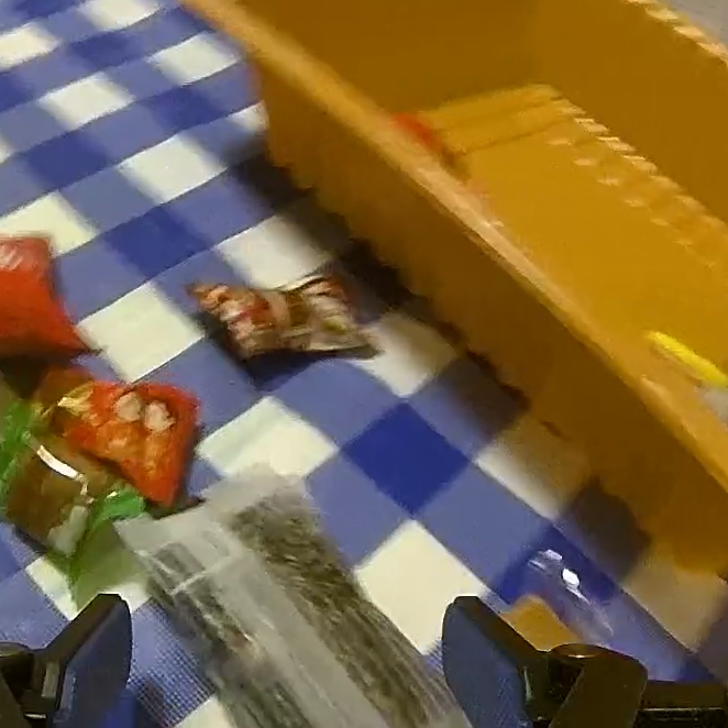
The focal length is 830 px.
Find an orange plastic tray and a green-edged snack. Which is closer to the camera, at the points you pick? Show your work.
Orange plastic tray: pixel (619, 183), depth ≈ 32.5 cm
Green-edged snack: pixel (52, 491), depth ≈ 18.7 cm
Depths: 18.7 < 32.5
Closer to the camera: green-edged snack
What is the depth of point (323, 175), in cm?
26.6
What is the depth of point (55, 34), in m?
0.330
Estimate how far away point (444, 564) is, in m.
0.208
